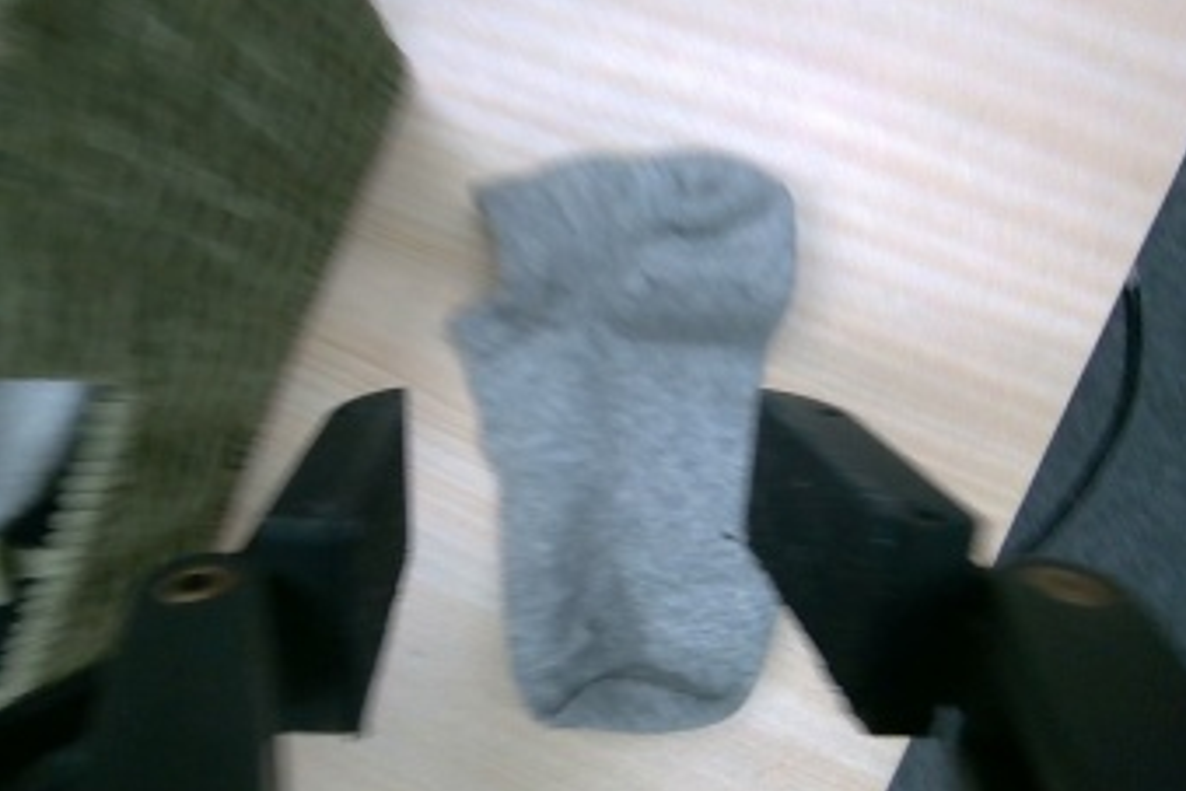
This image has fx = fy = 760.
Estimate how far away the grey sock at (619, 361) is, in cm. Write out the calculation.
True size: about 14.2 cm
Edges: (604, 728), (629, 154)
Size in the image = sqrt((629 - 604)^2 + (728 - 154)^2) = 575 px
Distance from the camera = focal length * true size / size in the image = 760 * 14.2 / 575 = 18.8 cm
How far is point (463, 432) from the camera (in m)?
0.20
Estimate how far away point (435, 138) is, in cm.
19.4
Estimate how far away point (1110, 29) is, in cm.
17.7
